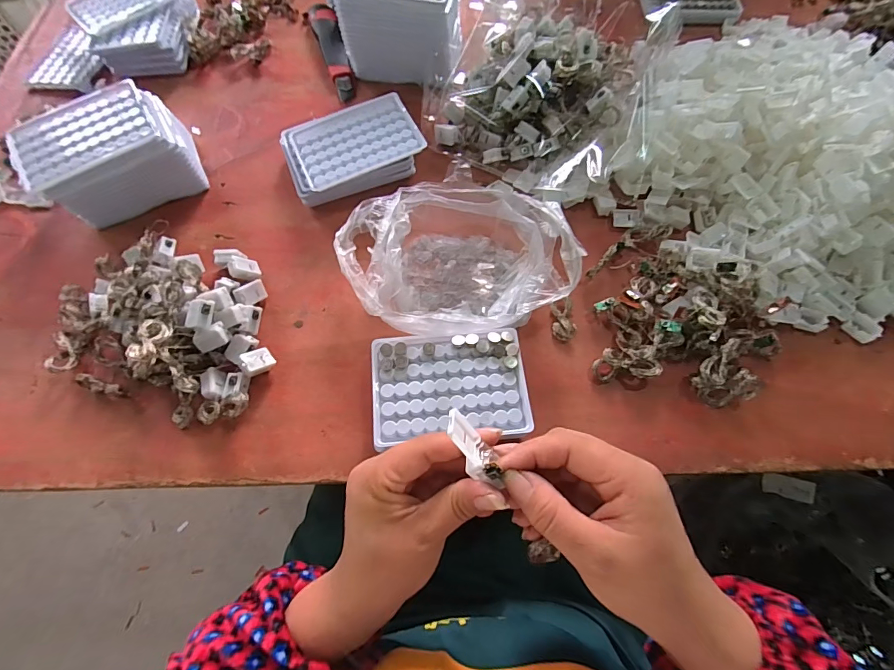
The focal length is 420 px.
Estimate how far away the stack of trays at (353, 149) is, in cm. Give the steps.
Edge pixels: (290, 174), (420, 129)
Actual size across the line of sight ≈ 15.3 cm
Size in pixels = √((420 − 290)² + (174 − 129)²) = 138 px
Depth = focal length × actual size ÷ size in pixels = 420 × 15.3 ÷ 138 = 46.6 cm
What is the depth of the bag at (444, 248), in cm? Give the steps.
Edge pixels: (334, 252), (585, 252)
Actual size across the line of sight ≈ 23.9 cm
Size in pixels = 585 − 334 = 251 px
Depth = focal length × actual size ÷ size in pixels = 420 × 23.9 ÷ 251 = 40.0 cm
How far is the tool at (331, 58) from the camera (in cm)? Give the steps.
Edge pixels: (315, 4), (353, 98)
Actual size across the line of sight ≈ 13.3 cm
Size in pixels = √((353 − 315)² + (98 − 4)²) = 101 px
Depth = focal length × actual size ÷ size in pixels = 420 × 13.3 ÷ 101 = 55.3 cm
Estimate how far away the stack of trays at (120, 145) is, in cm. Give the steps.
Edge pixels: (23, 188), (184, 124)
Actual size across the line of sight ≈ 18.2 cm
Size in pixels = √((184 − 23)² + (188 − 124)²) = 173 px
Depth = focal length × actual size ÷ size in pixels = 420 × 18.2 ÷ 173 = 44.2 cm
